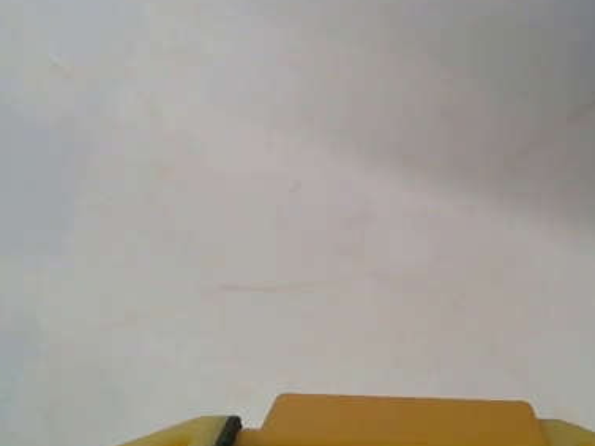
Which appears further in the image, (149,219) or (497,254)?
(149,219)

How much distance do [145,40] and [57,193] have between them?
6.2 cm

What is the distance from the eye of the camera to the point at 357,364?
197 millimetres

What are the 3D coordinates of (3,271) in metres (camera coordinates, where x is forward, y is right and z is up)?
(0.233, -0.103, -0.017)

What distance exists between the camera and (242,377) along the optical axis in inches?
8.18

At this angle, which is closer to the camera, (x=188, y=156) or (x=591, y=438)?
(x=591, y=438)

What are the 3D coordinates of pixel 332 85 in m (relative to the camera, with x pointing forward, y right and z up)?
(0.201, 0.012, 0.044)

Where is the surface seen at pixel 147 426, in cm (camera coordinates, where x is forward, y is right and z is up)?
(21.7, -5.0, -6.9)

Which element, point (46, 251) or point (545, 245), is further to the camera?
point (46, 251)

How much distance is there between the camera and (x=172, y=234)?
21.6 centimetres

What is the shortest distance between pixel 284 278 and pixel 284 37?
7.9 cm

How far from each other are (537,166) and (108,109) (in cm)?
14.6

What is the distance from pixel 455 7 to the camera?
19.1 centimetres

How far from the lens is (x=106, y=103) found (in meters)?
0.224

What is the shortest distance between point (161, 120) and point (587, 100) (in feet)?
0.456

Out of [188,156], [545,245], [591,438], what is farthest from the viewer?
[188,156]

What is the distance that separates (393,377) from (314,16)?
119 mm

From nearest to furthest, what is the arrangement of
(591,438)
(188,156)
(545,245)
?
(591,438) < (545,245) < (188,156)

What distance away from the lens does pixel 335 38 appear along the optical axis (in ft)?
0.662

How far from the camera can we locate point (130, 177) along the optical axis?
0.724ft

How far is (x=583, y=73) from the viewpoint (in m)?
0.180

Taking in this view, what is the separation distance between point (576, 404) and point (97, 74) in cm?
19.2

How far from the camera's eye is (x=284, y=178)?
0.205 meters
